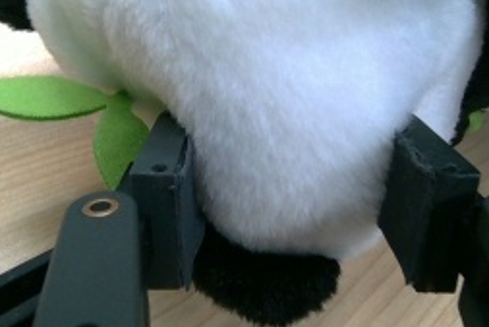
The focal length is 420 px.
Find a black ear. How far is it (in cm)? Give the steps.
Position in the image: (273, 289)
Edges: (253, 322), (271, 254)
Size in the image = √((271 − 253)² + (322 − 254)²) = 70 px
Physical size ≈ 1.6 cm
Depth = focal length × physical size ÷ size in the image = 420 × 1.6 ÷ 70 = 9.6 cm
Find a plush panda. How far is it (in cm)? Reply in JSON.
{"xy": [273, 20], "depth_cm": 9.0}
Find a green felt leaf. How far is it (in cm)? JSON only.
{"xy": [53, 93], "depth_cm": 11.3}
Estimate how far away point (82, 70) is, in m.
0.113
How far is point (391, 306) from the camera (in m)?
0.147
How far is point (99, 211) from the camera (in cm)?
7.0
